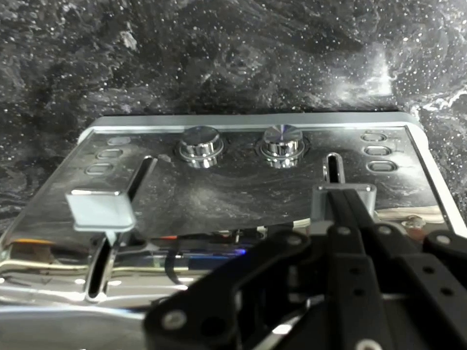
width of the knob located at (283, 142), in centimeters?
Approximately 2.6 centimeters.

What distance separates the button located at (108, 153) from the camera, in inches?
Approximately 9.5 inches.

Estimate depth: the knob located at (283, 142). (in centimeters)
Approximately 22.9 centimeters.

